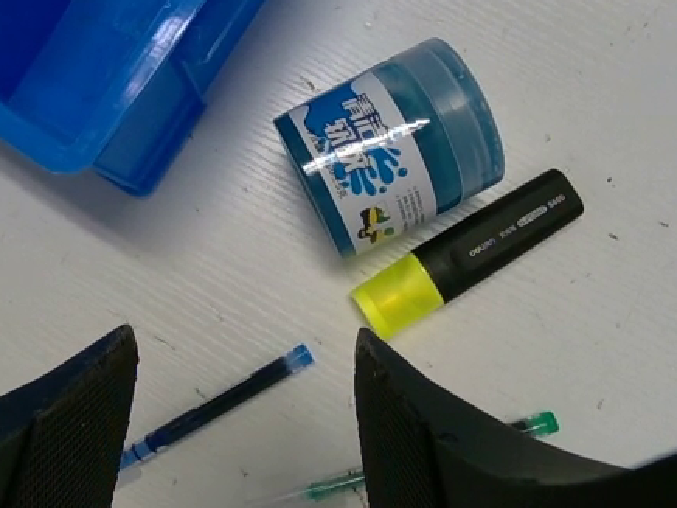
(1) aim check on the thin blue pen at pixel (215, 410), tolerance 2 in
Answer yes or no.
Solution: No.
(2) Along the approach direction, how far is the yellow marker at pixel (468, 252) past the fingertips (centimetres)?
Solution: 8.9 cm.
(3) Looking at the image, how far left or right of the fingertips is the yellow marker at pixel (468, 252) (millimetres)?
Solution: Right: 90 mm.
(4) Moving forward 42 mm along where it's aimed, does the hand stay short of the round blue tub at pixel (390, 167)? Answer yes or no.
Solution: Yes.
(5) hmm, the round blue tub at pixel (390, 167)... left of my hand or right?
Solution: Right.
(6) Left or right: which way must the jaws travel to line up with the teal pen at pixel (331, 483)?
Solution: Right.
